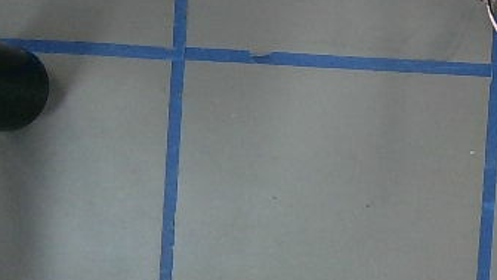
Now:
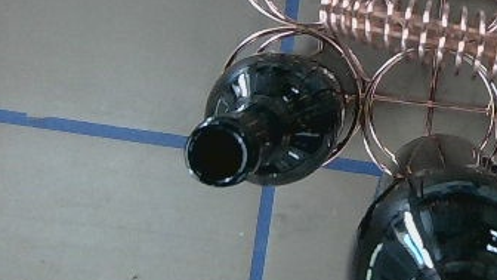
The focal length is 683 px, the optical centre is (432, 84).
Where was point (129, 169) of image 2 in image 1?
[355, 98]
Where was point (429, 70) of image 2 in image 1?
out of view
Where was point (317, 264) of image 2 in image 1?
out of view
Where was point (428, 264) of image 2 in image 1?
out of view
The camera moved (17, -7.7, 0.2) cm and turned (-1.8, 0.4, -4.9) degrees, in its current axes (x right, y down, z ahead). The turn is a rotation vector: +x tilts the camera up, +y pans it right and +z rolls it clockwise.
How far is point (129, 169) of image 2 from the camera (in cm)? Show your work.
Match in image 1: (355, 98)
Lens distortion: small
Without the rotation = (355, 98) rotated by (1.8, -0.4, 4.9) degrees = (350, 70)
Disparity in x = 350 - 129 = 221 px
Pixels from centre = 350 - 432 = -82 px
Depth = (focal length * move right - pixels from centre * move ahead) / disparity = (683 * 17 - (-82) * 0.2) / 221 = (11611 - (-16.4)) / 221 = 11627.4 / 221 = 52.6 cm
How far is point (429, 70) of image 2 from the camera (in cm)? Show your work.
Match in image 1: out of view, so can't triangulate
Depth by eye: about 51.7 cm
